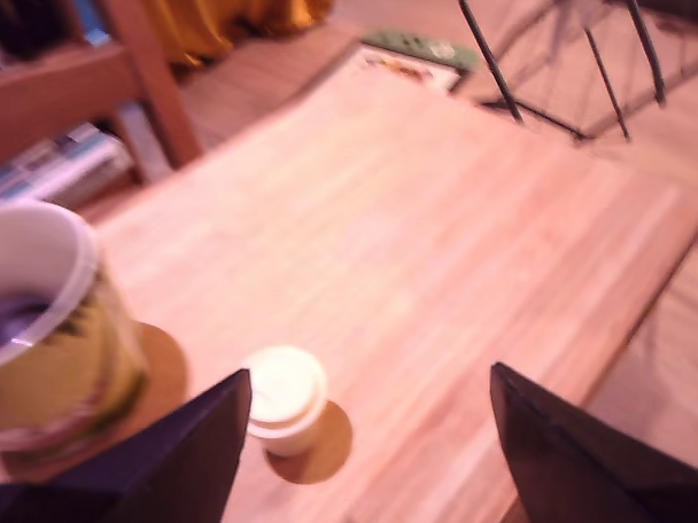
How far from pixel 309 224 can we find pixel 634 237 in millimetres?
180

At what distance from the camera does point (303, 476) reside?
0.208 m

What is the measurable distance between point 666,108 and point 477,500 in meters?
1.675

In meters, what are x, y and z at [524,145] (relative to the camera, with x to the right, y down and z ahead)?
(0.114, -0.076, 0.341)

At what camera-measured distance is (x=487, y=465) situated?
0.208 metres

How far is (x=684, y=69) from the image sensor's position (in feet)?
5.379

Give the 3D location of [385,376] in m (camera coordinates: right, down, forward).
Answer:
(0.016, 0.053, 0.236)

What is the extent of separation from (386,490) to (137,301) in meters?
0.158

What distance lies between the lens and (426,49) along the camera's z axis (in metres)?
1.781

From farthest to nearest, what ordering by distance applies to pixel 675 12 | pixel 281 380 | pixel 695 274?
pixel 675 12
pixel 695 274
pixel 281 380

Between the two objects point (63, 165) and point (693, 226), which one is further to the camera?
point (63, 165)

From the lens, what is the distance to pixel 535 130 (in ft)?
1.151

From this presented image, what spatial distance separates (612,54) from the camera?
164.3 cm

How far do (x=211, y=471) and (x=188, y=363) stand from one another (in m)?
0.151

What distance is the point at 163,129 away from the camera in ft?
1.593

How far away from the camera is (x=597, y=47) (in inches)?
65.66

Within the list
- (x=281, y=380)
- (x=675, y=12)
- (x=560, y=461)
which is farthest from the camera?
(x=675, y=12)

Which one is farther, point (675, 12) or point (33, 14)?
point (675, 12)

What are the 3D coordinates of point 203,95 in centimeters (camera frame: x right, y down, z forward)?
(-46.6, -53.3, 167.6)

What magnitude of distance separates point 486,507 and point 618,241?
6.48 inches

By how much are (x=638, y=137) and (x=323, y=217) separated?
1.438 m

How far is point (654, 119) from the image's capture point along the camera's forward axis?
1.491m

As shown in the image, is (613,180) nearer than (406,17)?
Yes
